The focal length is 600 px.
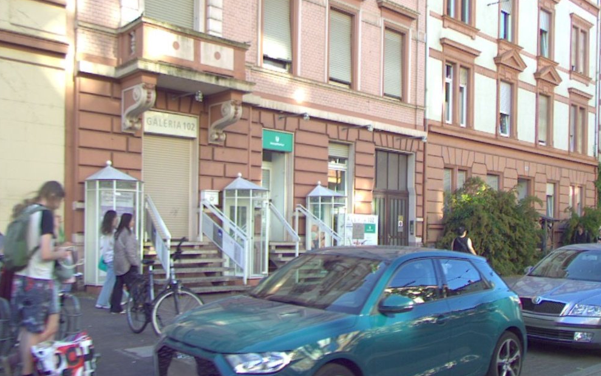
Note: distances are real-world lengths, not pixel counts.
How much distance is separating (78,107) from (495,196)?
14.2 m

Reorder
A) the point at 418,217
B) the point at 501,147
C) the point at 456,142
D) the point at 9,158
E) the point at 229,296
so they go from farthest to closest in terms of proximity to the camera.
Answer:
the point at 501,147
the point at 456,142
the point at 418,217
the point at 9,158
the point at 229,296

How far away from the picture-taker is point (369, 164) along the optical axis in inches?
716

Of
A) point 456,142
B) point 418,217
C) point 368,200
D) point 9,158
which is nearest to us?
point 9,158

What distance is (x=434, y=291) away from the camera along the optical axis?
5.47 meters

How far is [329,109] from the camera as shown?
664 inches

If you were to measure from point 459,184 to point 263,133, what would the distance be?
887 cm

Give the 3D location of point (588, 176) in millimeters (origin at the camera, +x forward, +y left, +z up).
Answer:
(28928, -13404, 465)

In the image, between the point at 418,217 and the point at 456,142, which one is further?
the point at 456,142

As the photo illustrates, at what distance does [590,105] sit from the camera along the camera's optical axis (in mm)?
29238

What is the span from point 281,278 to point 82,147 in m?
7.79

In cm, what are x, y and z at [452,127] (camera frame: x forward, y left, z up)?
(2099, -516, 197)

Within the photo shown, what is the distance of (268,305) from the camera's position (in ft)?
15.7

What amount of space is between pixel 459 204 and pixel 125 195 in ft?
40.6

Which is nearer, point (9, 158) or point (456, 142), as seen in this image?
point (9, 158)

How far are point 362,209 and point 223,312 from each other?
1336 centimetres

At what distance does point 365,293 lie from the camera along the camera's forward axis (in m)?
5.02

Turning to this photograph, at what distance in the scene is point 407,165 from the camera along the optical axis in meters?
20.2

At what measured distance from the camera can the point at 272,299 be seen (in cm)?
505

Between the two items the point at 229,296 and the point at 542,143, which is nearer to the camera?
the point at 229,296

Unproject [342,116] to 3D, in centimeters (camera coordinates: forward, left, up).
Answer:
(1724, -117, 193)

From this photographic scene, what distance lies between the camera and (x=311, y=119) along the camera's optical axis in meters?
16.6

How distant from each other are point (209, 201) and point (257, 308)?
29.7 ft
